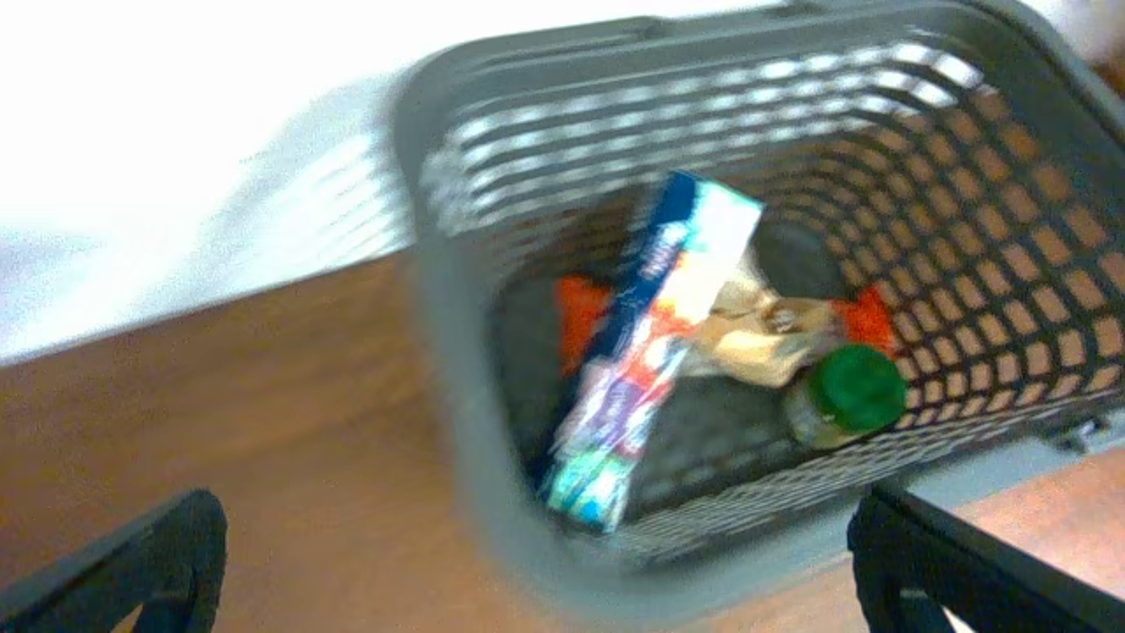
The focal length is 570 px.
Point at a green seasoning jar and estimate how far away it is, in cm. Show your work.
Location: (846, 401)
Edges: (789, 423), (896, 370)
Span in the image = √((896 - 789)² + (423 - 370)²) = 119 px
Physical span ≈ 9.4 cm
Depth = focal length · physical span / span in the image = 570 · 9.4 / 119 = 45.0 cm
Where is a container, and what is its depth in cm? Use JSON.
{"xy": [907, 120], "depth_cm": 44.4}
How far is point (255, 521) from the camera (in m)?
0.46
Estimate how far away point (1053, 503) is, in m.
0.53
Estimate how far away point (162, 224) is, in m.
0.42
